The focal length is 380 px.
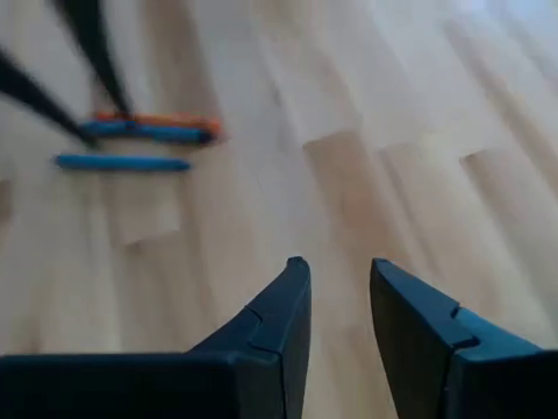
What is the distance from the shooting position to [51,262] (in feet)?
0.775

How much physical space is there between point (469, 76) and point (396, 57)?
5.3 cm

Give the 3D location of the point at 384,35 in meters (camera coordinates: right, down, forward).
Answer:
(0.080, -0.131, 0.279)

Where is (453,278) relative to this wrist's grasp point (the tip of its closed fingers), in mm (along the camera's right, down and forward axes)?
(79, 20, 96)

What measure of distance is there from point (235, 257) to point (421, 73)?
0.182 m

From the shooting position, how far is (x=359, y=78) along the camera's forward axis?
10.44 inches

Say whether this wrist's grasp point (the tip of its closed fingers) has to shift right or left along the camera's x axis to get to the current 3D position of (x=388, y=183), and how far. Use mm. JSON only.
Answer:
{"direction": "right", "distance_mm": 49}

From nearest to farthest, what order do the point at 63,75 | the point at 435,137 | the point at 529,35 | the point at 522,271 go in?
the point at 522,271 < the point at 435,137 < the point at 529,35 < the point at 63,75

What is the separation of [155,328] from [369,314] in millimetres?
118

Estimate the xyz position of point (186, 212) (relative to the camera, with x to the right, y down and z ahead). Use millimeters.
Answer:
(-57, 2, 239)

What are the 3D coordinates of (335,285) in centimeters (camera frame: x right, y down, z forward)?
(3.2, 4.3, 21.1)

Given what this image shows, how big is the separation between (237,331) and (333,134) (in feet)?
0.663

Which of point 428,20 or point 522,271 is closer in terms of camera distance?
point 522,271

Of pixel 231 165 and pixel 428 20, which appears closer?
pixel 231 165

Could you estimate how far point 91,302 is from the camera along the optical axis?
224 millimetres

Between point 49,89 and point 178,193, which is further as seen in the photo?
point 49,89

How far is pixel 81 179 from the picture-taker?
0.843 feet

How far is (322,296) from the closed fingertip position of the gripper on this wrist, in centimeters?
10.6

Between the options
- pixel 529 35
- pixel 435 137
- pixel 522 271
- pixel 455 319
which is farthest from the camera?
pixel 529 35

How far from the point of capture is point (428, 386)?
6.5cm

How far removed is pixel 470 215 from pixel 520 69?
0.407 ft

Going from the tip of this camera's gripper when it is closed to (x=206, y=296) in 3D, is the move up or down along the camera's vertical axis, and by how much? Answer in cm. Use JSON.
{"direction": "down", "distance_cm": 3.0}

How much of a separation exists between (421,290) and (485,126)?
204mm

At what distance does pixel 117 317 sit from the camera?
21.8 centimetres

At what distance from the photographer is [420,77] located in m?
0.260

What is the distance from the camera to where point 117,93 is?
205mm

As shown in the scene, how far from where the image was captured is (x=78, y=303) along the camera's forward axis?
0.224 meters
